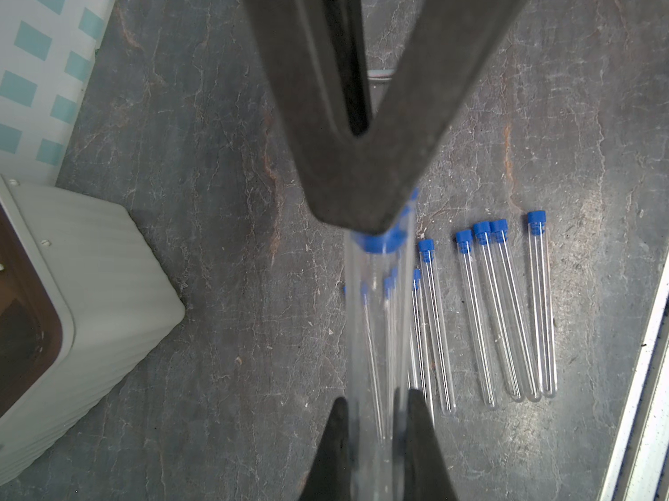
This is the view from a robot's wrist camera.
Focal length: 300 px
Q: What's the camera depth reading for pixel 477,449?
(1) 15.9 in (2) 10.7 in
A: 2
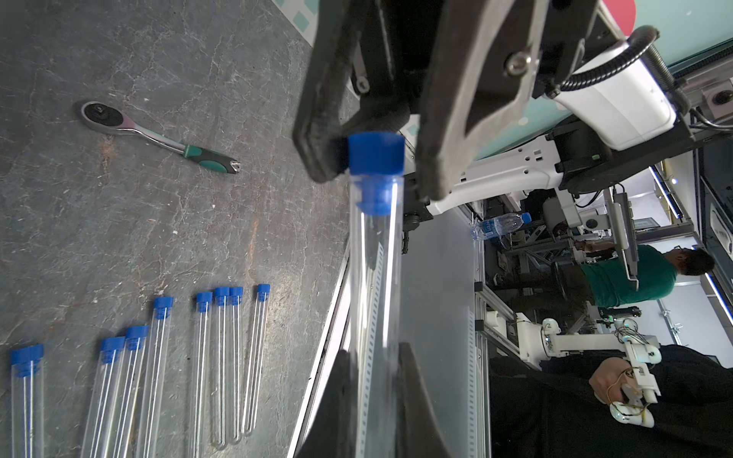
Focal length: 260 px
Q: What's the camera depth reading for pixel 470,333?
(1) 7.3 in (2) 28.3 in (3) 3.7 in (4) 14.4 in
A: 2
